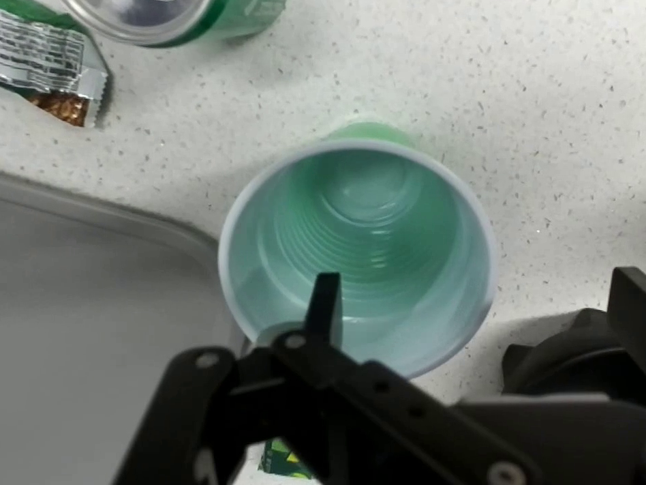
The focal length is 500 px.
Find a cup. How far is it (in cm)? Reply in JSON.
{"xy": [378, 267], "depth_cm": 24.3}
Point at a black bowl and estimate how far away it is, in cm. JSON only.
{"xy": [575, 356], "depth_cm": 24.9}
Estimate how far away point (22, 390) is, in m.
0.33
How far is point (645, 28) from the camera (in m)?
0.25
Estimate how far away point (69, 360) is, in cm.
32.0
